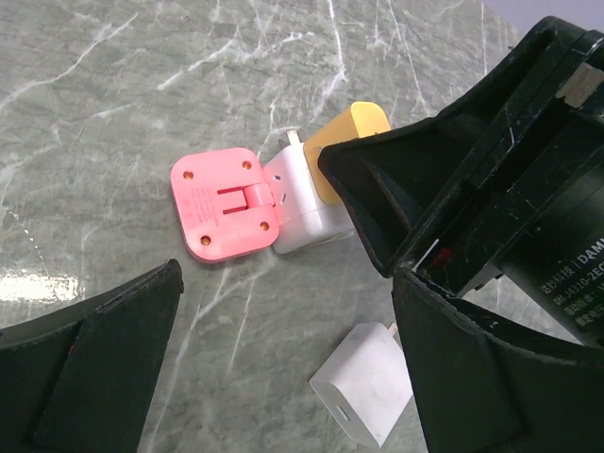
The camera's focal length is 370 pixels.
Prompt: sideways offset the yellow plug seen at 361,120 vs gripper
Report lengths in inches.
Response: Right: 1.4 in

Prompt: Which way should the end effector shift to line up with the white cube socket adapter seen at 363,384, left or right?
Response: Right

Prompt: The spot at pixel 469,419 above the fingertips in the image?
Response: No

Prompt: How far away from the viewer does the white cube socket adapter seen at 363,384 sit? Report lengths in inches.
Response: 8.9 in

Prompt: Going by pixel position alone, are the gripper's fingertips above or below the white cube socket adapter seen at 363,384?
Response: Above

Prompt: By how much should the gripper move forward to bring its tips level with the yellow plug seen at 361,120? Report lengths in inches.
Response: 3.3 in

